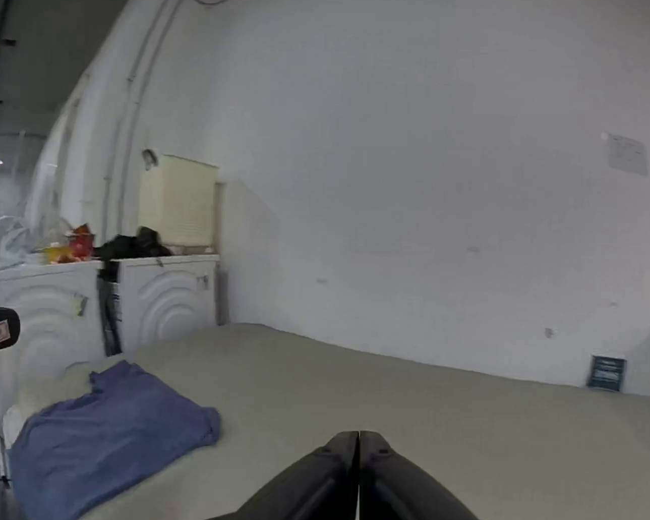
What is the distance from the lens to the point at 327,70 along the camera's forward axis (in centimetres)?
132.7

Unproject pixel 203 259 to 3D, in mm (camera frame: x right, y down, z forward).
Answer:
(-620, -18, 1402)

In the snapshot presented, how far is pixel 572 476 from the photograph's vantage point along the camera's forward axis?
0.299 meters

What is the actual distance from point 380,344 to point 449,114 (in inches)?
40.63

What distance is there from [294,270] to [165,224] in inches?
26.99

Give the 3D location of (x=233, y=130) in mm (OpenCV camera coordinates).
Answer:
(-567, -801, 1616)

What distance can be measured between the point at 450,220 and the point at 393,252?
0.265m

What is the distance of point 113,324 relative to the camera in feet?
3.310

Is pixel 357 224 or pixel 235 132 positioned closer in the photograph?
pixel 357 224

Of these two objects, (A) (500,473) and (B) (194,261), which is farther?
(B) (194,261)

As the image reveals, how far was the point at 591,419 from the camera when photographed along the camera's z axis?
483 mm

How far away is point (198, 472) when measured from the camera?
38.1 centimetres

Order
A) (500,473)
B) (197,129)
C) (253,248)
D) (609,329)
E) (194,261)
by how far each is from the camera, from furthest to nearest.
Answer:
(197,129)
(253,248)
(194,261)
(609,329)
(500,473)

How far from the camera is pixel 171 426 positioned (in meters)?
0.497

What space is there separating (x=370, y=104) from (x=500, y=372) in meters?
1.294

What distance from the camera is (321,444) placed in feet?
1.644

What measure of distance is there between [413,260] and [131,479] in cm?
111.6

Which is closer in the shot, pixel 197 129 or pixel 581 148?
pixel 581 148

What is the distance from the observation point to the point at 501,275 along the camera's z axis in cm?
94.1

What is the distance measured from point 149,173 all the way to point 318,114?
2.979 feet

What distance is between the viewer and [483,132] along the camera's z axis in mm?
982

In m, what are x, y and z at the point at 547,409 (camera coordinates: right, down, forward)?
(0.662, 0.423, 0.591)

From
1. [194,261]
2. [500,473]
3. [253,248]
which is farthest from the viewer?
[253,248]
